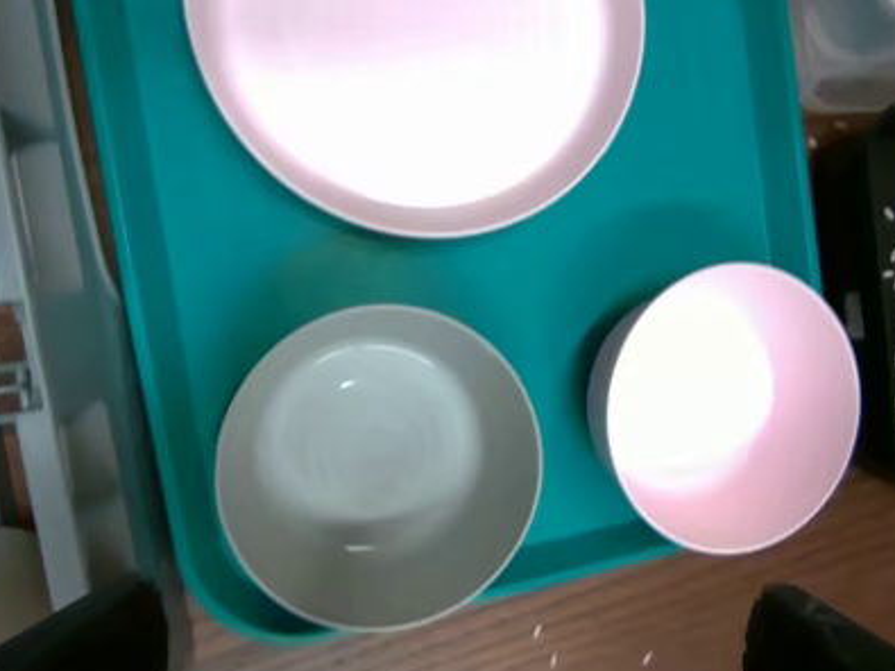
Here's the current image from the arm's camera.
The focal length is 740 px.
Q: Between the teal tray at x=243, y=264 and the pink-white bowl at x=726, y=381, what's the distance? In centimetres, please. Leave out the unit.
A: 22.5
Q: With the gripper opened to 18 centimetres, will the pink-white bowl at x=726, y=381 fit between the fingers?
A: yes
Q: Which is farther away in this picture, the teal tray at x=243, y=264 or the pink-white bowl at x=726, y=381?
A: pink-white bowl
